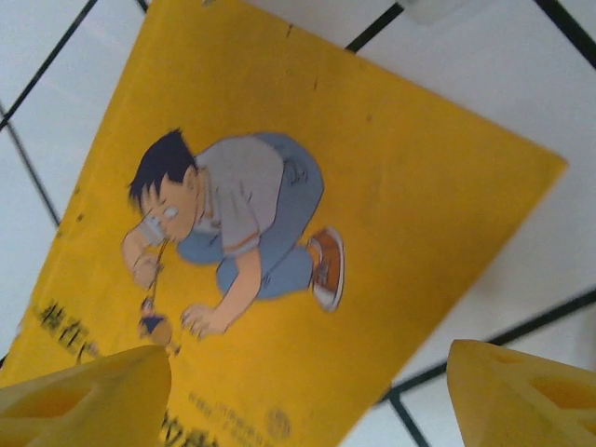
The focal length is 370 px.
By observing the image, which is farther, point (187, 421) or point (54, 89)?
point (54, 89)

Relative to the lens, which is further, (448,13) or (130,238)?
(130,238)

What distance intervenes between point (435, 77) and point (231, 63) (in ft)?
0.214

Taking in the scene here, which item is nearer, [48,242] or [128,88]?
[128,88]

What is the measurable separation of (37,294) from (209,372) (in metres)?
0.100

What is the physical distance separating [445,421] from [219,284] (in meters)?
0.085

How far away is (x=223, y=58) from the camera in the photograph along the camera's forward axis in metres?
0.123

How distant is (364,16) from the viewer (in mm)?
118

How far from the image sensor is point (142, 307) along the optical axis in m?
0.142

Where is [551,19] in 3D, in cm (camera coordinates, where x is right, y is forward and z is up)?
(6.9, 9.9, 5.6)

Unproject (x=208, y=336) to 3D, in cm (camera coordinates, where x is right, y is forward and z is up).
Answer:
(-3.2, 13.0, -3.9)

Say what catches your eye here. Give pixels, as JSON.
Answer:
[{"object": "yellow book", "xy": [391, 214]}]

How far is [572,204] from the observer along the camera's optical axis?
99mm

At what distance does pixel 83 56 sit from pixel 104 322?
4.71 inches

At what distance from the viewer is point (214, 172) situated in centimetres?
12.6

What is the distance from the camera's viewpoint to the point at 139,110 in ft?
0.458

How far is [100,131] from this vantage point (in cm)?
15.1

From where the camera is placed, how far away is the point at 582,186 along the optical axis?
98mm
